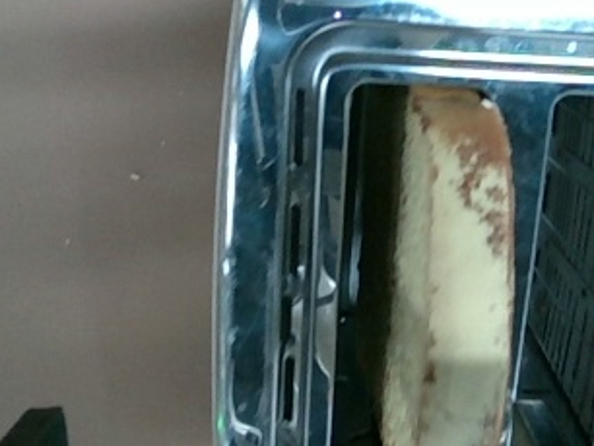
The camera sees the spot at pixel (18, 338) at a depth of 42 cm.
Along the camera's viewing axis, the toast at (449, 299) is 16 cm out.
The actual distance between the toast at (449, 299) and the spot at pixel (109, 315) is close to 29 cm.
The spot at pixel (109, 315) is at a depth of 41 cm.
